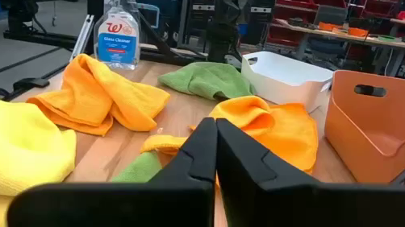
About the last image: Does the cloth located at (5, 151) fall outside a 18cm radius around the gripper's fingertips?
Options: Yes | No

Yes

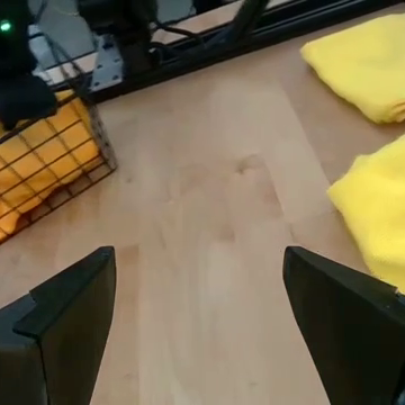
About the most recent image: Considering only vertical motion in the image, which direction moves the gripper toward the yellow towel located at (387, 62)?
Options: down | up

up

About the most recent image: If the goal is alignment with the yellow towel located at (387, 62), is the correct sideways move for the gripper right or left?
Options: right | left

right

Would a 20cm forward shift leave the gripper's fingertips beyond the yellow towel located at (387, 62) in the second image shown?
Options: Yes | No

No

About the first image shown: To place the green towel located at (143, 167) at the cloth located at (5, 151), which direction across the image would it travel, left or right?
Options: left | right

left

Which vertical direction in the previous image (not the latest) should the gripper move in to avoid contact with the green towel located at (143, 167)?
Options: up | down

up

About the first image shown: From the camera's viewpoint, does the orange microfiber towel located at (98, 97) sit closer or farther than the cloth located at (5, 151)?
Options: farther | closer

farther

